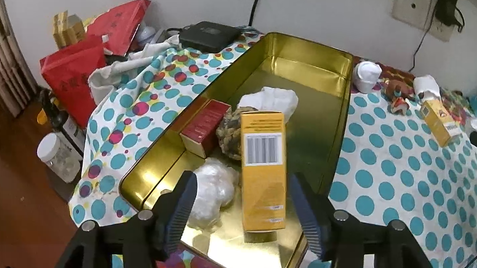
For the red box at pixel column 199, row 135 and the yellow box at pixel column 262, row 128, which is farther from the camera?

the red box

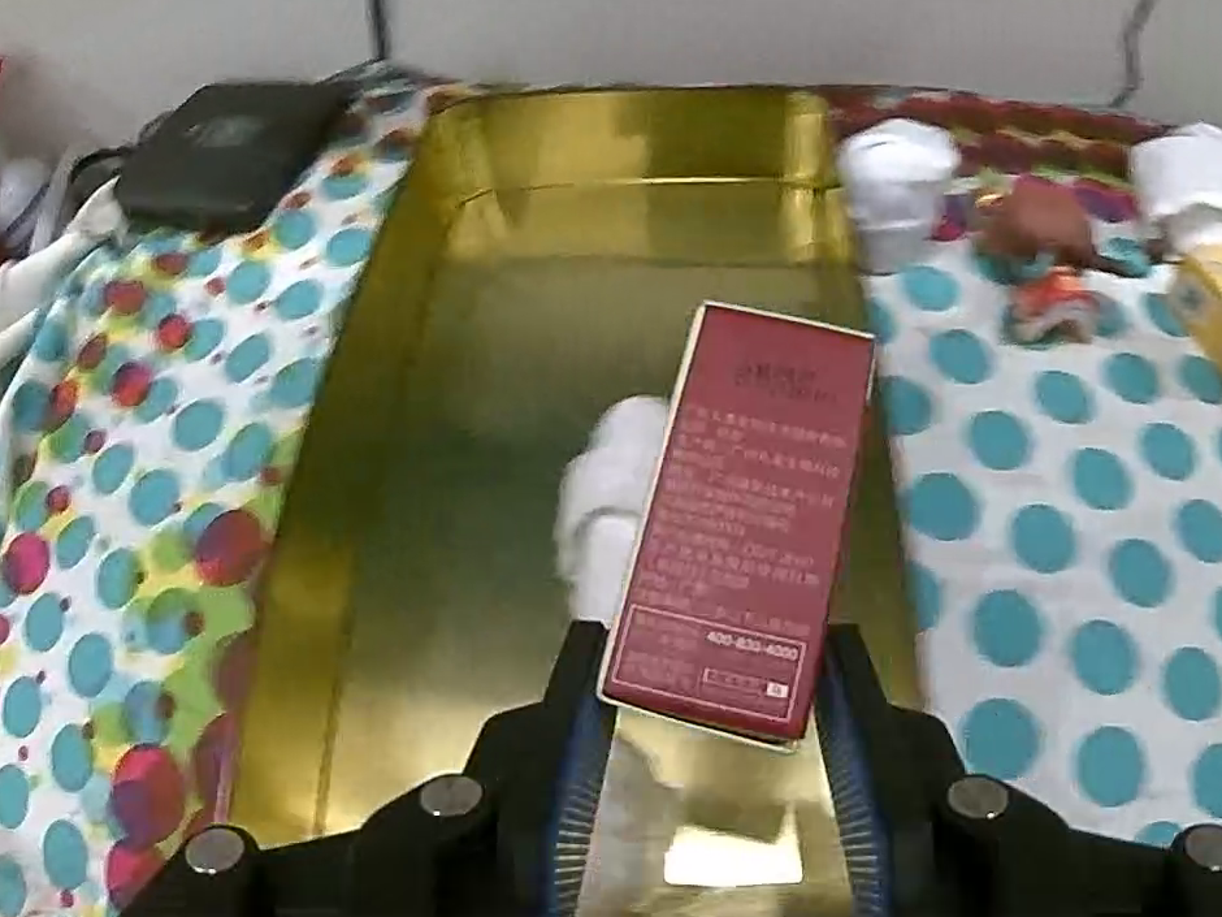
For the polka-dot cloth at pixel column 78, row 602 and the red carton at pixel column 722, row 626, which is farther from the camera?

the polka-dot cloth

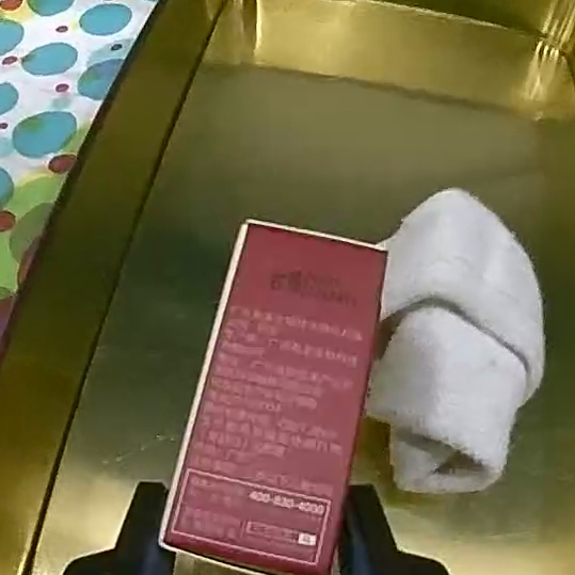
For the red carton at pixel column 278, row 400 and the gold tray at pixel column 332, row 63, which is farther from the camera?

the gold tray

